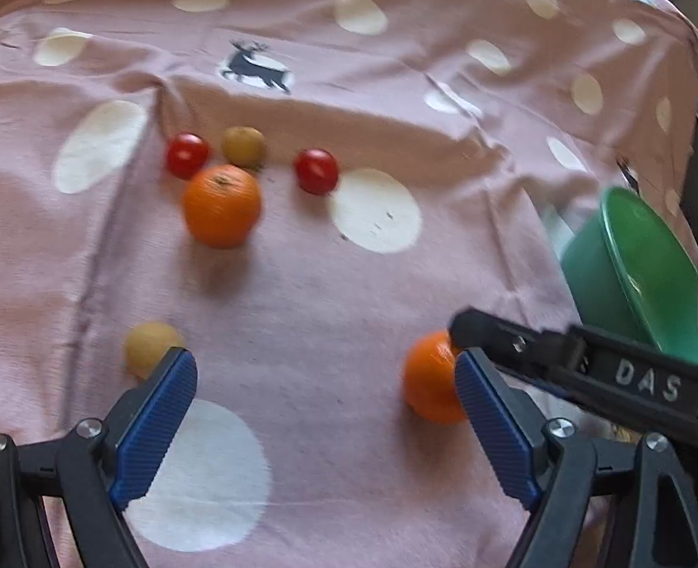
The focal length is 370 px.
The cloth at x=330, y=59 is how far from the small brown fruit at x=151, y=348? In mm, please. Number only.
314
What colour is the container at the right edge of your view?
Green.
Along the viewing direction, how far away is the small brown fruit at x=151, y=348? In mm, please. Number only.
130
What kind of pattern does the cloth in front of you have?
It has large white spots, with a dark deer figure on one of them.
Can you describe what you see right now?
I see small round fruits, some orange, some red and some yellowish-brown, spread over a cloth, with a container at the right and my gripper fingers in the foreground.
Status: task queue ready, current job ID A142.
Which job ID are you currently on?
Job ID A142.
